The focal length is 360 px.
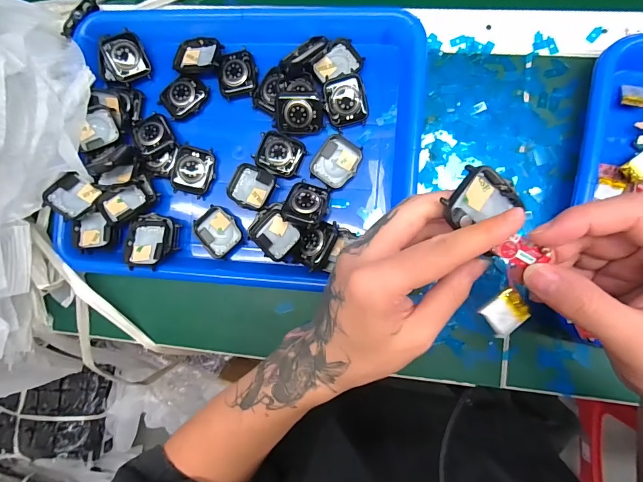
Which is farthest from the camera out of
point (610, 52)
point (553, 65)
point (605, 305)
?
point (553, 65)

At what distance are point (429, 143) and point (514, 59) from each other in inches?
4.22

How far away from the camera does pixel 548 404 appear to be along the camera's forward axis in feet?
1.563

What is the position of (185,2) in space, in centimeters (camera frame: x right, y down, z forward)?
(-13.8, -24.3, 36.5)

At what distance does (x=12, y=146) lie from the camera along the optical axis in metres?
0.314

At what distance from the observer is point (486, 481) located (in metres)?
0.288

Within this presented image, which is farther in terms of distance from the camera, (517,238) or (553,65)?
(553,65)

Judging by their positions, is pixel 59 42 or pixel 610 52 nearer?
pixel 610 52

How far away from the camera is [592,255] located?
20.0 centimetres

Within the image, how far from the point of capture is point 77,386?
0.908 m

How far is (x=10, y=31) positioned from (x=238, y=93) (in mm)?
197

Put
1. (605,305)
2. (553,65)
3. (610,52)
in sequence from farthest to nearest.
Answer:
(553,65), (610,52), (605,305)

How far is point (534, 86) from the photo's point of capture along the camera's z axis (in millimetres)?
323

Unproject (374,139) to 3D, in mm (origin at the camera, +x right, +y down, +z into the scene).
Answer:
(49, -95, 335)

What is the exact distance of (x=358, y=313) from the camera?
0.186m

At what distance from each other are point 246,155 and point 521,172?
0.254 meters

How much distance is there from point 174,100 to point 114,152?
0.245ft

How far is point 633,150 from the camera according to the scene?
0.983 feet

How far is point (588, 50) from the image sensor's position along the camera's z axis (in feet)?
1.047

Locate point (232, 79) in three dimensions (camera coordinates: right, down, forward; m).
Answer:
(-0.085, -0.153, 0.342)

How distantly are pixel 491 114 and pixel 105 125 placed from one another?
36.1cm

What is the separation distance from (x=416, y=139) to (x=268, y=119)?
0.138 m

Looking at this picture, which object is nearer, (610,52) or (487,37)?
(610,52)
